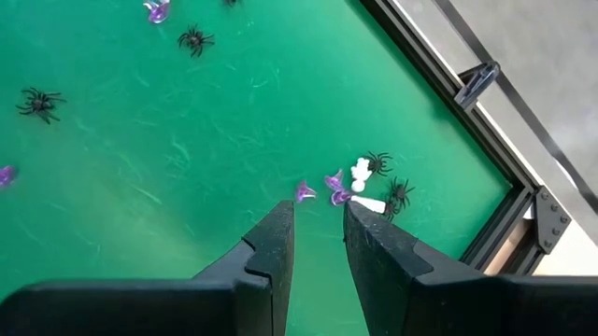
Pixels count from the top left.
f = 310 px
For the fingers to point straight at the black spider near (40, 99), how much horizontal and vertical travel is needed, in millimetres? -> 229 millimeters left and 19 millimeters up should do it.
Distance from the jaw tips to the black spider near (40, 99) along the approach axis, in millimetres? -> 163 millimeters more.
